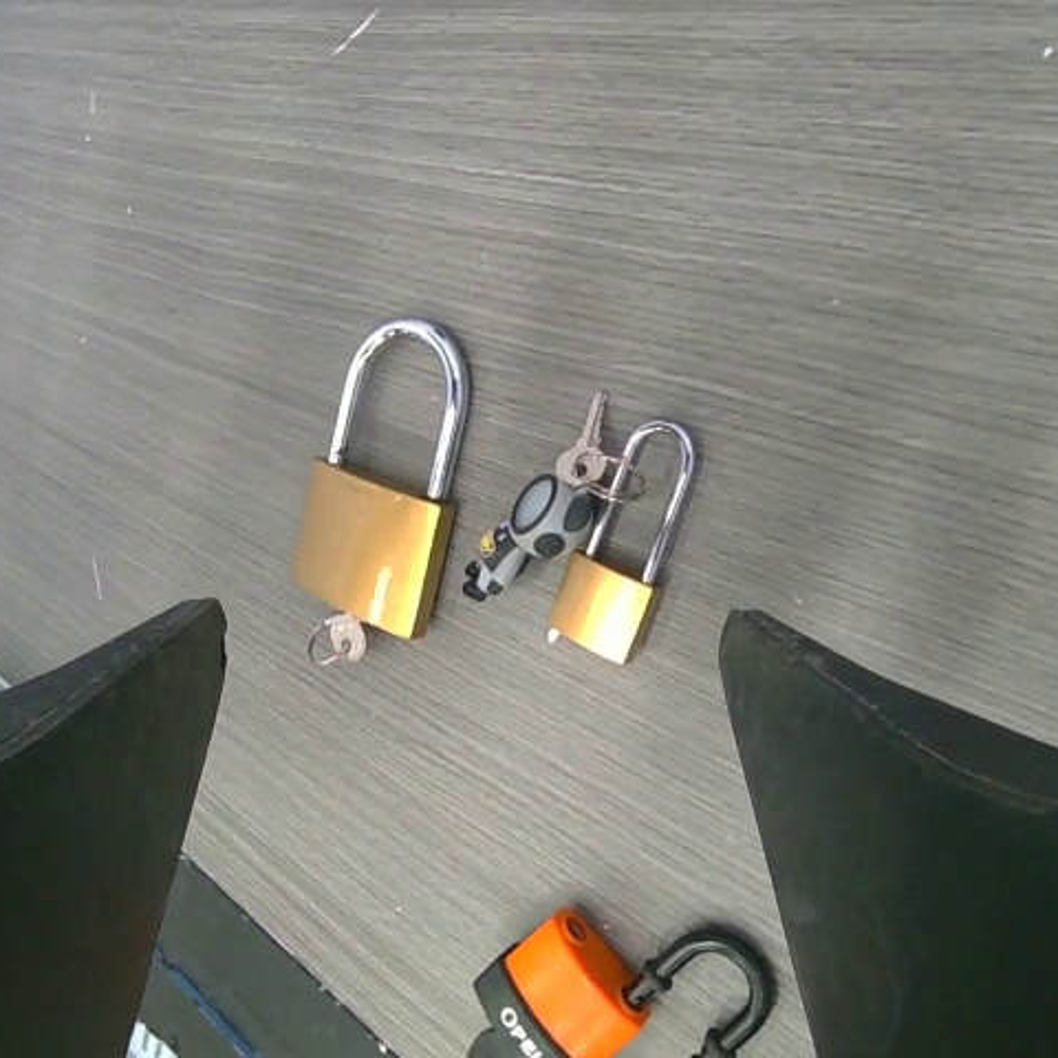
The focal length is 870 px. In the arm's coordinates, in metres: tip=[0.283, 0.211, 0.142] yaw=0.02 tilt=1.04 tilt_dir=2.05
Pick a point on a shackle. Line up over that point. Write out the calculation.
Shackle: pixel (400, 329)
Spot straight below the gripper: (734, 594)
Error right in the picture ≈ -0.118 m
Error up in the picture ≈ 0.090 m
Picture right, in the arm's axes = (cos(yaw), sin(yaw)) = (cos(0.02), sin(0.02)) = (1.000, 0.020)
Picture up, in the arm's axes = (-sin(yaw), cos(yaw)) = (-0.020, 1.000)
Move = error right · picture right + error up · picture up = -0.118 · (1.000, 0.020) + 0.090 · (-0.020, 1.000) = (-0.120, 0.088) m
Target = tip + move = (0.283, 0.211) + (-0.120, 0.088) = (0.163, 0.299) m
Length of the move = √((-0.120)² + 0.088²) = 0.149 m
Lined up before moving (within 0.02 m)? 0.149 ≥ 0.02, so no
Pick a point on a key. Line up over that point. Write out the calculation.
Key: pixel (580, 463)
Spot straight below the gripper: (734, 594)
Error right in the picture ≈ -0.041 m
Error up in the picture ≈ 0.039 m
Picture right, in the arm's axes = (cos(yaw), sin(yaw)) = (cos(0.02), sin(0.02)) = (1.000, 0.020)
Picture up, in the arm's axes = (-sin(yaw), cos(yaw)) = (-0.020, 1.000)
Move = error right · picture right + error up · picture up = -0.041 · (1.000, 0.020) + 0.039 · (-0.020, 1.000) = (-0.042, 0.038) m
Target = tip + move = (0.283, 0.211) + (-0.042, 0.038) = (0.241, 0.249) m
Length of the move = √((-0.042)² + 0.038²) = 0.057 m
Lined up before moving (within 0.02 m)? 0.057 ≥ 0.02, so no
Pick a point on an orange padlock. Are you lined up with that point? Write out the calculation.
Orange padlock: pixel (560, 997)
Spot straight below the gripper: (734, 594)
Error right in the picture ≈ -0.050 m
Error up in the picture ≈ -0.127 m
Picture right, in the arm's axes = (cos(yaw), sin(yaw)) = (cos(0.02), sin(0.02)) = (1.000, 0.020)
Picture up, in the arm's axes = (-sin(yaw), cos(yaw)) = (-0.020, 1.000)
Move = error right · picture right + error up · picture up = -0.050 · (1.000, 0.020) + (-0.127) · (-0.020, 1.000) = (-0.047, -0.128) m
Target = tip + move = (0.283, 0.211) + (-0.047, -0.128) = (0.236, 0.083) m
Length of the move = √((-0.047)² + (-0.128)²) = 0.136 m
Lined up (within 0.02 m)? 0.136 ≥ 0.02, so no
